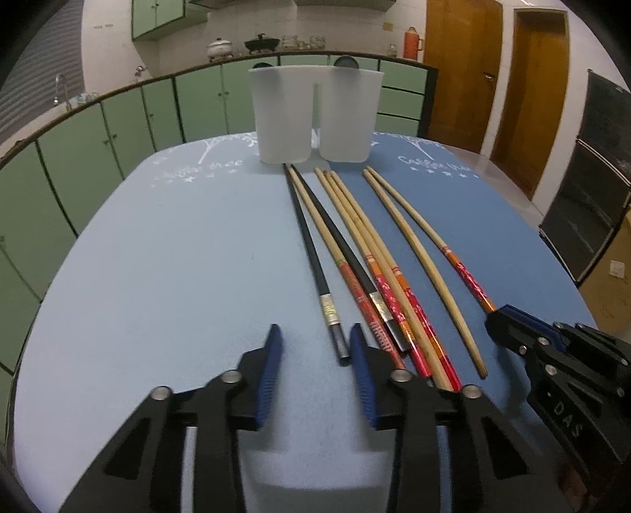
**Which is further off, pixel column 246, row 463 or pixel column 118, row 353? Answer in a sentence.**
Comparing pixel column 118, row 353 and pixel column 246, row 463, the more distant object is pixel column 118, row 353.

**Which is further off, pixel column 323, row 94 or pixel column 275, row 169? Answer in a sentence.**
Comparing pixel column 275, row 169 and pixel column 323, row 94, the more distant object is pixel column 275, row 169.

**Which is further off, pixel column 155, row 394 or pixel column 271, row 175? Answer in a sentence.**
Comparing pixel column 271, row 175 and pixel column 155, row 394, the more distant object is pixel column 271, row 175.

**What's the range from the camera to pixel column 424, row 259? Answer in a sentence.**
Relative to the camera, pixel column 424, row 259 sits at a depth of 16.2cm.

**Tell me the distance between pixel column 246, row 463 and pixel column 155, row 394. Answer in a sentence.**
The segment joining pixel column 246, row 463 and pixel column 155, row 394 has a length of 5.3cm.

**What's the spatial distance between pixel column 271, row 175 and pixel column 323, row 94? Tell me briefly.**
Pixel column 271, row 175 and pixel column 323, row 94 are 11.1cm apart.

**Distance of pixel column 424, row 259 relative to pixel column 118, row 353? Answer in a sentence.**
In the real scene, pixel column 118, row 353 and pixel column 424, row 259 are separated by 21.9cm, point to point.

